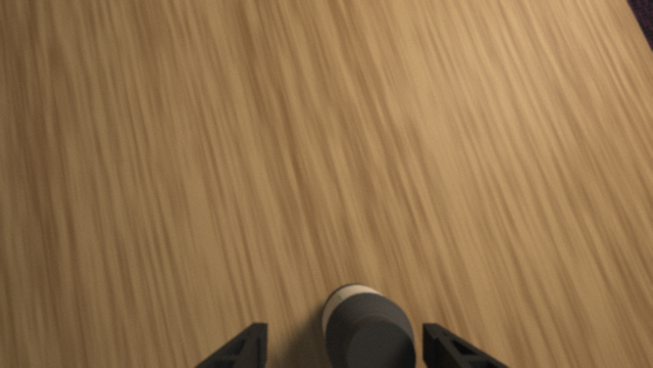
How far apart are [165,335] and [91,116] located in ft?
0.560

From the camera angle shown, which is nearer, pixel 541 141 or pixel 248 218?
pixel 248 218

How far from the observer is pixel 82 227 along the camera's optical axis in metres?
0.243

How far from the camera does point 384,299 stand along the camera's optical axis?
0.585ft

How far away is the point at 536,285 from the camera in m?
0.249

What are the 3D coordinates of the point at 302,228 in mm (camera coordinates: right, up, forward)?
(-17, -32, 250)

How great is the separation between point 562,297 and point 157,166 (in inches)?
12.26

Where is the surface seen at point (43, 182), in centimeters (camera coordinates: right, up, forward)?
(-20.5, 0.1, 24.8)

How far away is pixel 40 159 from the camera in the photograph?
251 millimetres

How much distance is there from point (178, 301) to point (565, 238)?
0.936 ft

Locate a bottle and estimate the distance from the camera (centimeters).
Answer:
(366, 330), 14.9 centimeters

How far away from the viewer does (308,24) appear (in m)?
0.283

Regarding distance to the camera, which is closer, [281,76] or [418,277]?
[418,277]

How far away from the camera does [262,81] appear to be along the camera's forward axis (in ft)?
0.889

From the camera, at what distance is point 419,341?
0.782 ft

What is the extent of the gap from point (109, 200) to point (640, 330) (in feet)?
1.290

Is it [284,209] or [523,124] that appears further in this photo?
[523,124]

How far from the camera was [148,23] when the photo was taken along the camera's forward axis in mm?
276
